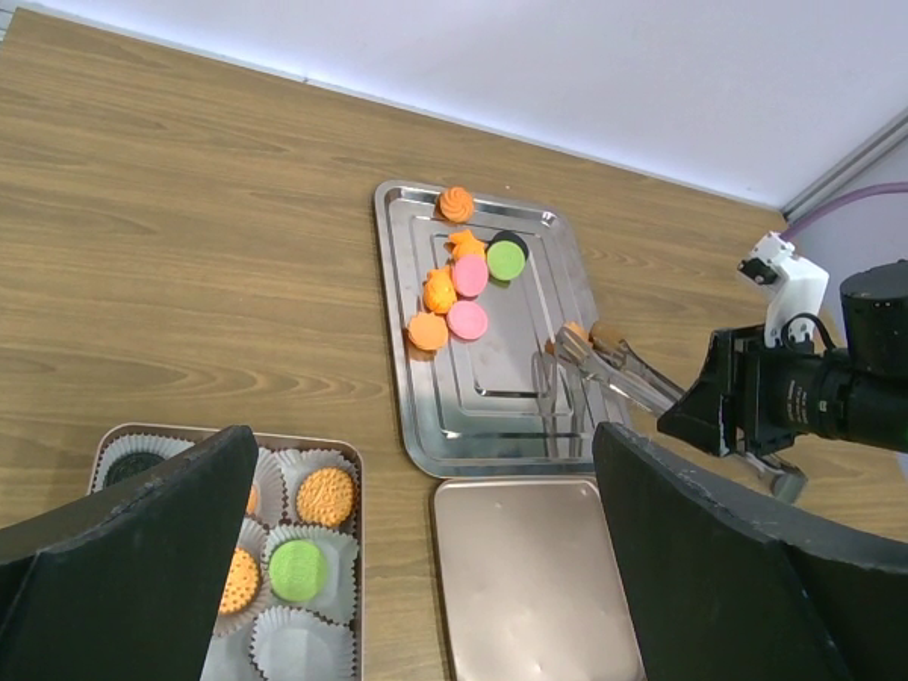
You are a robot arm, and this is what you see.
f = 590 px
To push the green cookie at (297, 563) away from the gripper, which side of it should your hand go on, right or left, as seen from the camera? right
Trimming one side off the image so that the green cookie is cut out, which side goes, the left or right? left
